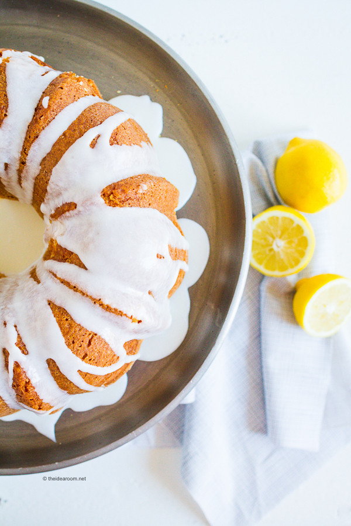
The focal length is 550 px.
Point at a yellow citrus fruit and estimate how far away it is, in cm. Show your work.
Position in the image: (310, 175)
Opposite edges: (292, 139), (325, 206)
Span in the image = sqrt((325 - 292)^2 + (206 - 139)^2) = 75 px
Real span: about 6.0 cm
Distance = focal length * real span / span in the image = 550 * 6.0 / 75 = 44.0 cm
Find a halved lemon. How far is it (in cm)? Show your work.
Position in the image: (281, 241)
Opposite edges: (277, 276), (285, 206)
Span in the image = sqrt((285 - 277)^2 + (276 - 206)^2) = 70 px
Real span: about 5.7 cm
Distance = focal length * real span / span in the image = 550 * 5.7 / 70 = 44.8 cm
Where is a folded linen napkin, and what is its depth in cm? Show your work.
Position in the image: (280, 326)
Opposite edges: (273, 139), (301, 447)
Span in the image = sqrt((301 - 273)^2 + (447 - 139)^2) = 309 px
Real span: about 26.3 cm
Distance = focal length * real span / span in the image = 550 * 26.3 / 309 = 46.8 cm
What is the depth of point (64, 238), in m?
0.376
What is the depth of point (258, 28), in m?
0.504
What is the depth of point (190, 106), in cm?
45.2
